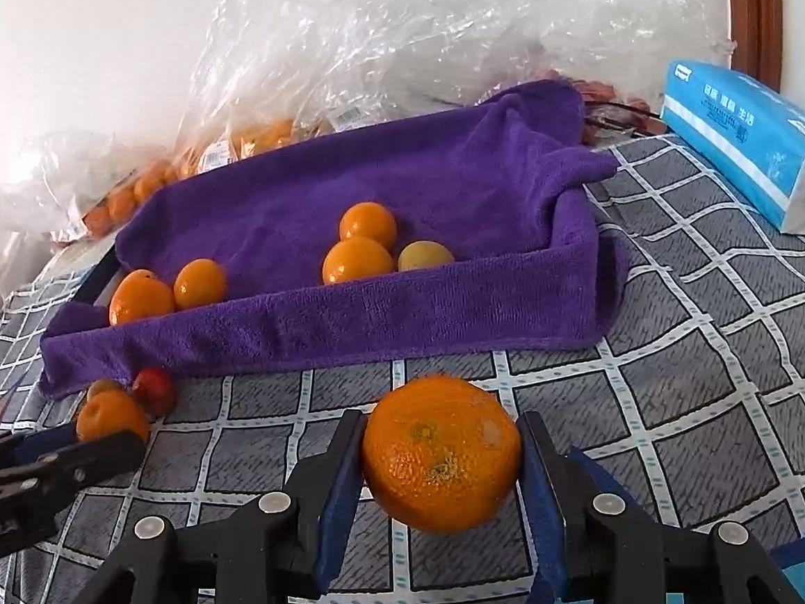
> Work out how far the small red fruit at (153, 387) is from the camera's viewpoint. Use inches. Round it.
About 7 in.
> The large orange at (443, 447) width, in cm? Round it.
About 4 cm.
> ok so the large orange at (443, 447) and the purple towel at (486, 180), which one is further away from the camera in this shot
The purple towel.
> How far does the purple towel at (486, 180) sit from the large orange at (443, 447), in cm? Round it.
About 22 cm.
